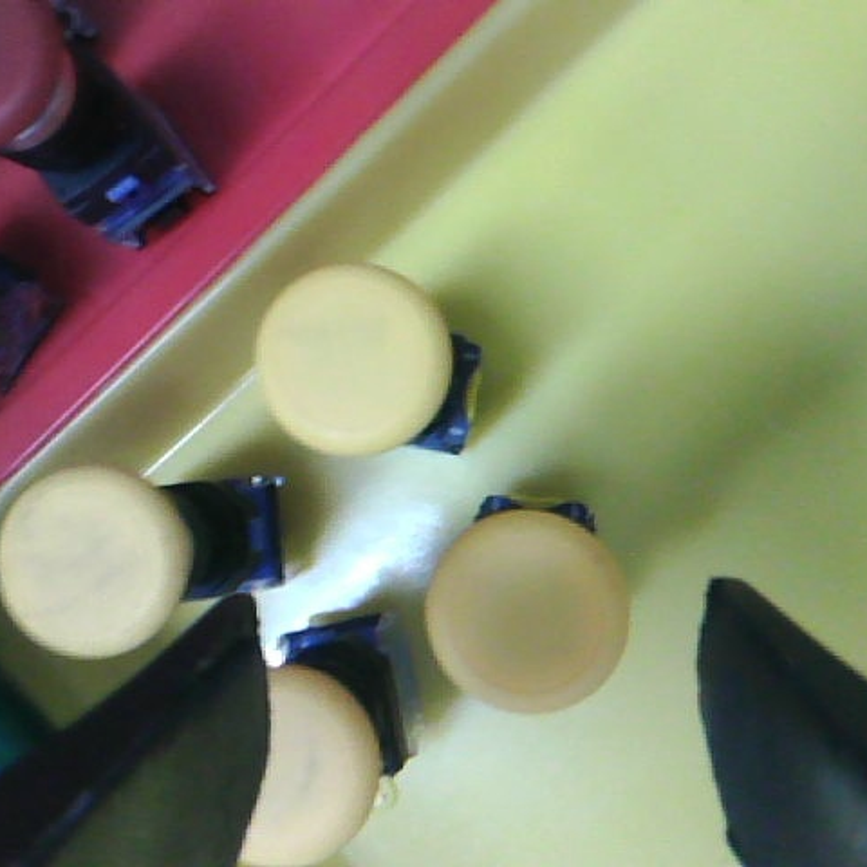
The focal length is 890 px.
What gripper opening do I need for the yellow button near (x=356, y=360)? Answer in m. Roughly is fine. Approximately 0.04 meters.
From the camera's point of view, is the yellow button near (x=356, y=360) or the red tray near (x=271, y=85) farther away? The red tray.
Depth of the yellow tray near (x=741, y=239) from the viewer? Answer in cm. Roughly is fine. Approximately 24 centimeters.
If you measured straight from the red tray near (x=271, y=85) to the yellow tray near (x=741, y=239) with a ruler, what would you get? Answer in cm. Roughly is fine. Approximately 14 centimeters.
